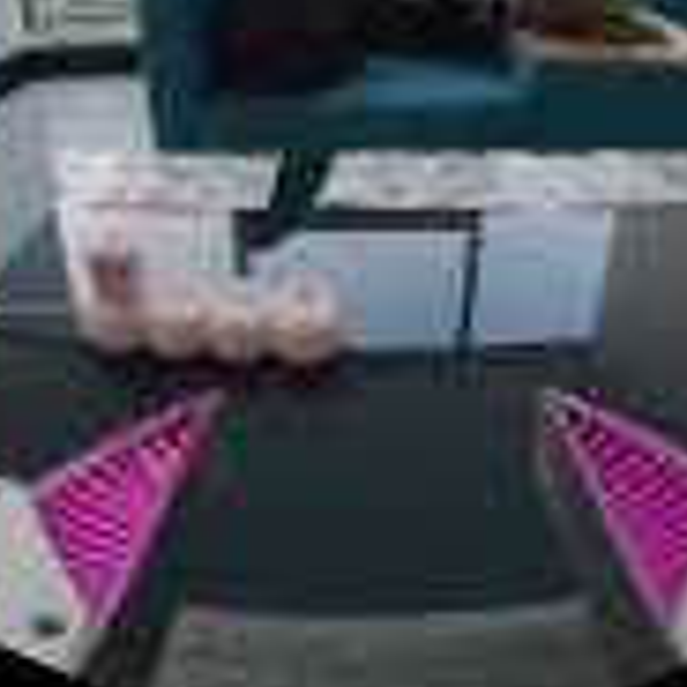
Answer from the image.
Give me the depth of point (x=205, y=294).
Answer: roughly 48.4 centimetres
Ranking point (x=160, y=406) and point (x=392, y=623) by distance from the camera, which comes out farther?
Answer: point (x=160, y=406)
Which is further off, point (x=586, y=18) or point (x=242, y=638)?
Answer: point (x=586, y=18)
what depth is point (x=339, y=384) at
Answer: roughly 45.7 centimetres
